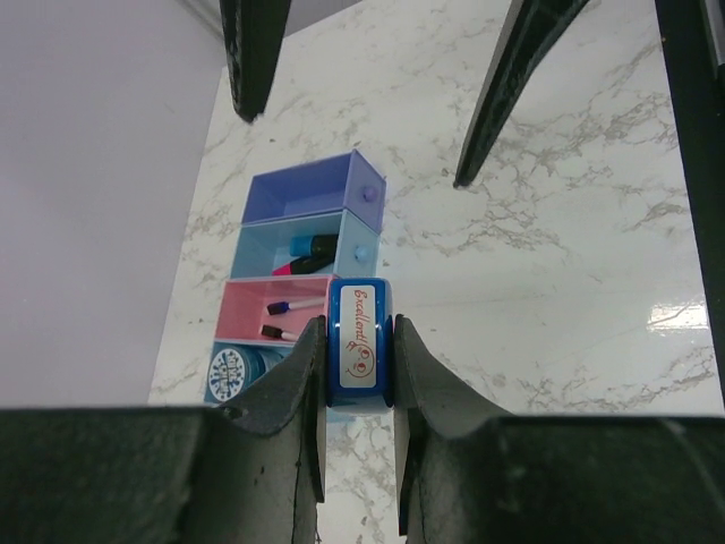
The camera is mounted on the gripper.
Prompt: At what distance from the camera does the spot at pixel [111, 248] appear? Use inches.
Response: 25.6 inches.

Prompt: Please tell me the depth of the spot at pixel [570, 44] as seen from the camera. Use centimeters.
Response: 49.1 centimeters.

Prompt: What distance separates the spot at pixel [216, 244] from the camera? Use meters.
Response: 0.704 meters.

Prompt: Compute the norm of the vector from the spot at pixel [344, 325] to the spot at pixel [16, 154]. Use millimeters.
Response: 639 millimeters.

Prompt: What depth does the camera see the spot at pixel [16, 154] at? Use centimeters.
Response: 55.8 centimeters.

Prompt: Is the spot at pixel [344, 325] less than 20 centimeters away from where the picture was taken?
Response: Yep.

